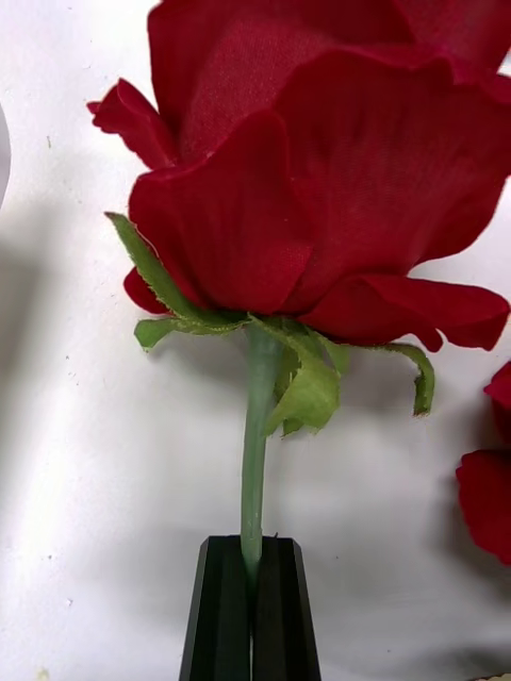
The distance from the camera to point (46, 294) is 124 millimeters.
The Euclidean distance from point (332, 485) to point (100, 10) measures 169 millimeters.
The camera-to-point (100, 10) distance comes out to 136 millimeters.
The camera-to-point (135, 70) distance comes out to 134 millimeters.
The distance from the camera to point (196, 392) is 123 millimeters.
